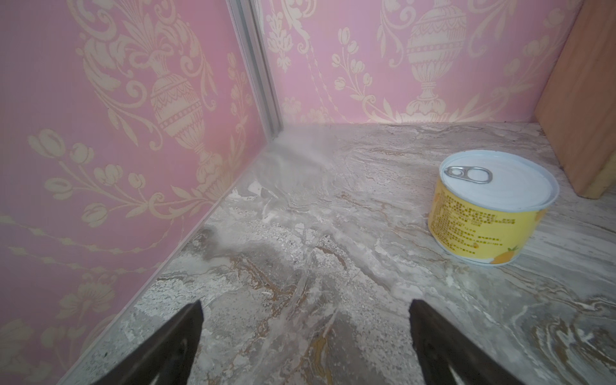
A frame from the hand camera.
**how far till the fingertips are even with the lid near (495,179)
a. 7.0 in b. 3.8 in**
b.

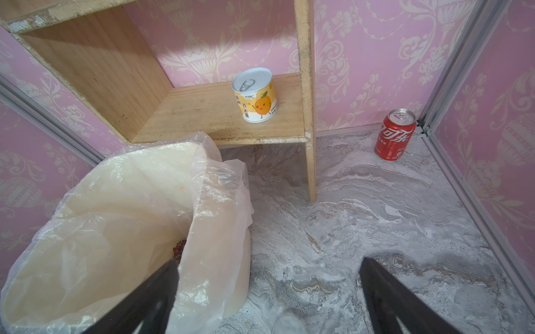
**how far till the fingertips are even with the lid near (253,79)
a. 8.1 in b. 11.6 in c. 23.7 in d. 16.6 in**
b.

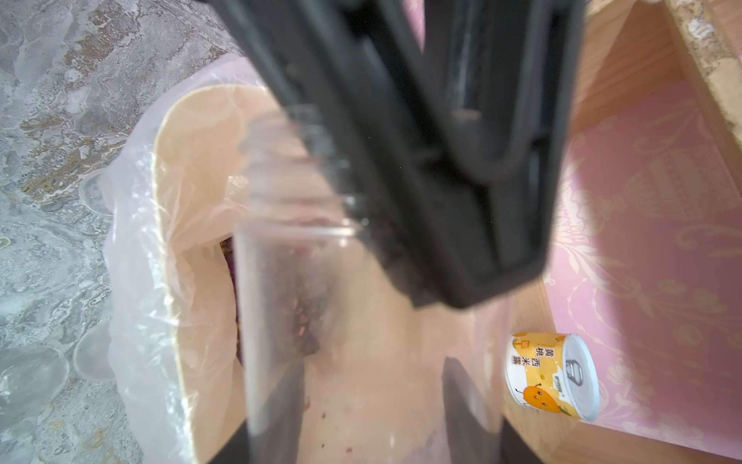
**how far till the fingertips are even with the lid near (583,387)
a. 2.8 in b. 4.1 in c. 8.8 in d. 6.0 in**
b.

